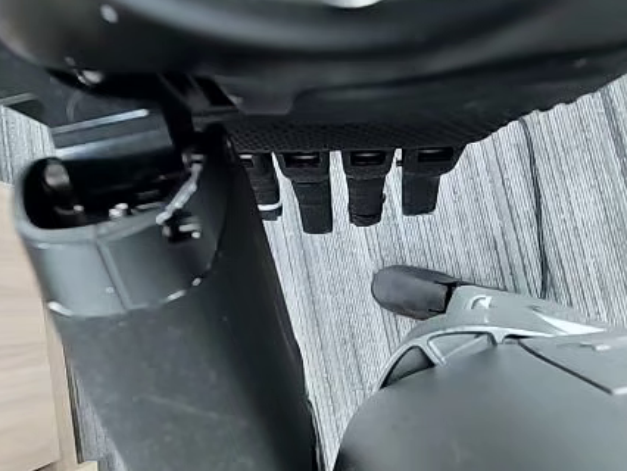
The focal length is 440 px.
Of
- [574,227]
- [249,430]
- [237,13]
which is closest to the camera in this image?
[237,13]

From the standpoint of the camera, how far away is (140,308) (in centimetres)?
5.9

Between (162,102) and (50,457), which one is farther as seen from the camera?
(50,457)

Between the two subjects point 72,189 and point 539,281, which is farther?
point 539,281

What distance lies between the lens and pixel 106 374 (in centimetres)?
6.3

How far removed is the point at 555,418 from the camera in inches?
2.51

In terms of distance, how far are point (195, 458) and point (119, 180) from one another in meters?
0.046

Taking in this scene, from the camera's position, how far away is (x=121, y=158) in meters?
0.062

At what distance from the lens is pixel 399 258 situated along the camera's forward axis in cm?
60.3

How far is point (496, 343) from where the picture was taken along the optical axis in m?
0.092

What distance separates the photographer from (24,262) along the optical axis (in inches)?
26.04

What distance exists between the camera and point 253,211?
0.235 feet

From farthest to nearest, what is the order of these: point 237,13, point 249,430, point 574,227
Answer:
point 574,227 > point 249,430 > point 237,13

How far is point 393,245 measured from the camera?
608mm

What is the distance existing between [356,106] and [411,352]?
0.078 metres

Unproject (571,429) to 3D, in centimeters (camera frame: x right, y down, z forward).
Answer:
(3.8, 2.8, 6.3)

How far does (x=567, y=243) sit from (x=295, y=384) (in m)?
0.568

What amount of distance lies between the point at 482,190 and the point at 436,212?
6.4 cm

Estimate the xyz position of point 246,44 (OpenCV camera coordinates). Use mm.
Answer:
(-8, -22, 53)

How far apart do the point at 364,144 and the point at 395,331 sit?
0.538 metres

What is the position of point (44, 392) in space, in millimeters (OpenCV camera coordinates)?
(-389, 228, 639)

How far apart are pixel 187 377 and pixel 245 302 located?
14 millimetres

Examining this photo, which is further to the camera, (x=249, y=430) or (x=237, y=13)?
(x=249, y=430)
